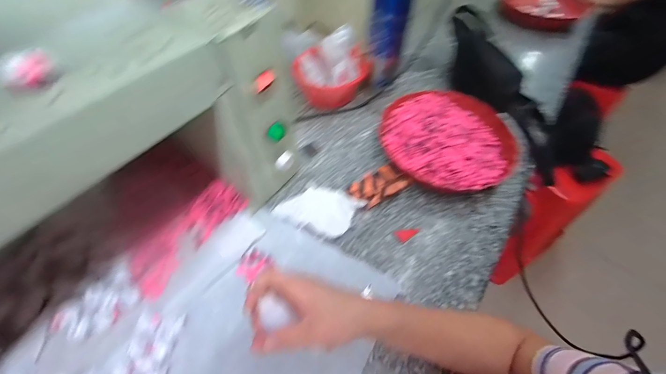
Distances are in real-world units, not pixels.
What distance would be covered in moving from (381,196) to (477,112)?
0.938ft

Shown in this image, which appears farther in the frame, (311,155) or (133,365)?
(311,155)

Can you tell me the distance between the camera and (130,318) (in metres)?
0.378

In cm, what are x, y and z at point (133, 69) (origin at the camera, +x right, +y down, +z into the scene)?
(-16.1, -9.5, 23.8)

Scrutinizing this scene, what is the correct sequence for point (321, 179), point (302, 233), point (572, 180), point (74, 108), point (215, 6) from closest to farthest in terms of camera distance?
point (74, 108)
point (215, 6)
point (302, 233)
point (321, 179)
point (572, 180)

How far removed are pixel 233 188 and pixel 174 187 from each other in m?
0.092

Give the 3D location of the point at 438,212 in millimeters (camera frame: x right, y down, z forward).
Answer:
(179, 44, 503)

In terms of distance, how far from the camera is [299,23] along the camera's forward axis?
762 mm

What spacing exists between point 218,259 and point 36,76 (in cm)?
29.6

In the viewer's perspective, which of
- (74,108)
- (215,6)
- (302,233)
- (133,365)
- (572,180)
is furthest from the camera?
(572,180)

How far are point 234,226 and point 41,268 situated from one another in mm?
257

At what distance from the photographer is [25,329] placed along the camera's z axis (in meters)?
0.368

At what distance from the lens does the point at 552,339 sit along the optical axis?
1154 mm

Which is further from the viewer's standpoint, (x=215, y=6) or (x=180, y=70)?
(x=215, y=6)

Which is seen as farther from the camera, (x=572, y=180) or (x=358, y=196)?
(x=572, y=180)

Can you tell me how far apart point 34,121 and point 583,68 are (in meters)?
1.622

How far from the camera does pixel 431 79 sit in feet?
2.327

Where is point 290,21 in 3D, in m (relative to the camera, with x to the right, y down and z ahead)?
(-0.111, -0.432, 0.771)

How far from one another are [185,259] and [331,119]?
0.380 meters

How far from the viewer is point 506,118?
555 millimetres

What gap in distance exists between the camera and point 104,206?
447mm

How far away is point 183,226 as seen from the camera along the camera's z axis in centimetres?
44.9

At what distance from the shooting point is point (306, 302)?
0.282 meters
